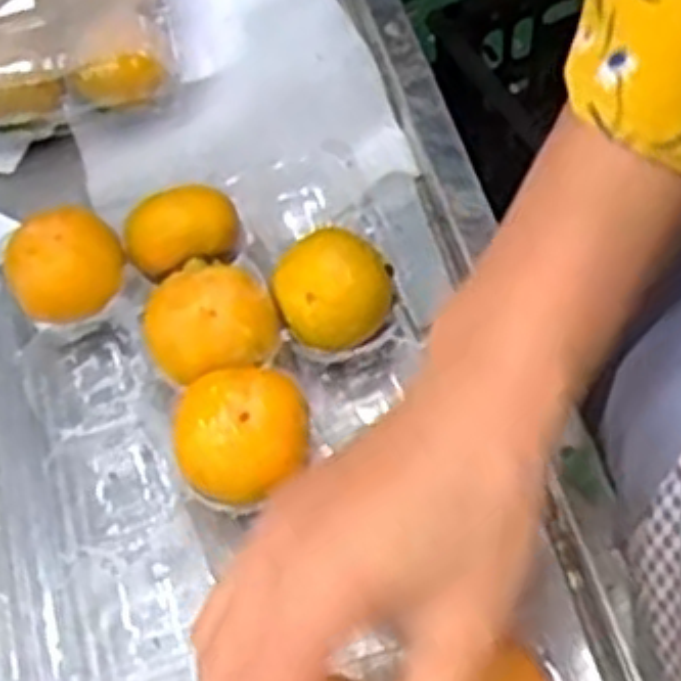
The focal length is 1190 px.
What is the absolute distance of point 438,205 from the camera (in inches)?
21.05

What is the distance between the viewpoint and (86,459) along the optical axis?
0.480 m

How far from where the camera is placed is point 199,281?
487mm

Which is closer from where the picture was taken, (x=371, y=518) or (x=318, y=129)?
(x=371, y=518)

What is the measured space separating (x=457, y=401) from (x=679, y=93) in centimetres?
11.1

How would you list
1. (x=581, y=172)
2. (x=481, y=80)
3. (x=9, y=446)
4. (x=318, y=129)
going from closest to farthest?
(x=581, y=172) → (x=9, y=446) → (x=318, y=129) → (x=481, y=80)

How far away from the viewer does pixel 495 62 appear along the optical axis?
989 mm

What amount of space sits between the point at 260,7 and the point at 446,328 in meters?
0.322

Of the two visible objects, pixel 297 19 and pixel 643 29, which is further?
pixel 297 19

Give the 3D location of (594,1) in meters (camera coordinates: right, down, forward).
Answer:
(0.080, -0.107, 0.373)

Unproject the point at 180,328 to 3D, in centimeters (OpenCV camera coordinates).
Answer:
(-6.4, -0.5, 47.7)

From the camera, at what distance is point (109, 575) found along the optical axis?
1.496 feet

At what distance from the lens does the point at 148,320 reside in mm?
477

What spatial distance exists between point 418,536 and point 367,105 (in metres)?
0.295

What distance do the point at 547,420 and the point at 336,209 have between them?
0.786 ft

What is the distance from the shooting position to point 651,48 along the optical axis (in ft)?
1.135

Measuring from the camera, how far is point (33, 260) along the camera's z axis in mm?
495

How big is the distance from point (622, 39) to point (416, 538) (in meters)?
0.159

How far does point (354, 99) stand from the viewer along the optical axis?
1.852ft

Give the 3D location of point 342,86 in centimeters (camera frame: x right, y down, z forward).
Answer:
(0.1, -12.1, 56.4)

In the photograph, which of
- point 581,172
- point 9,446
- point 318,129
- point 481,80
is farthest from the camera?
point 481,80

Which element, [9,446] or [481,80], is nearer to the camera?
[9,446]
